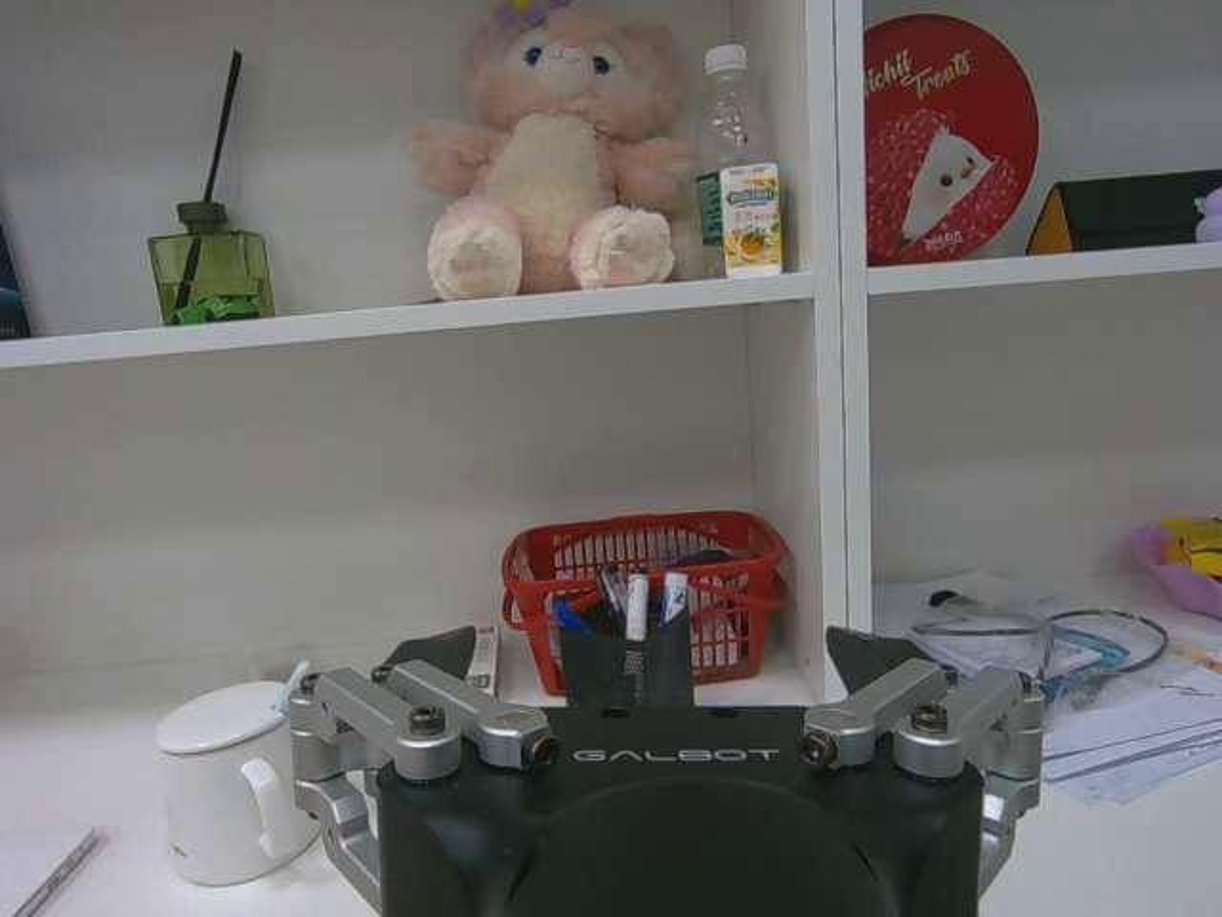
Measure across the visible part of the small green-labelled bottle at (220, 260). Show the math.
Physical size ≈ 10.1 cm
Opposite edges: (153, 270), (266, 254)
Apparent size = sqrt((266 - 153)^2 + (270 - 254)^2) = 114 px
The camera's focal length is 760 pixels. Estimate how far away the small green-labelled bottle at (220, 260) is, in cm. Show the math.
Depth = focal length * physical size / apparent size = 760 * 10.1 / 114 = 67.3 cm
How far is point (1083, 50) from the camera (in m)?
0.723
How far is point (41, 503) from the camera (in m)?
0.778
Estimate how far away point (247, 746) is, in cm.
45.9
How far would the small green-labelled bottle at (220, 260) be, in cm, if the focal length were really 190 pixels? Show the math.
Depth = focal length * physical size / apparent size = 190 * 10.1 / 114 = 16.8 cm
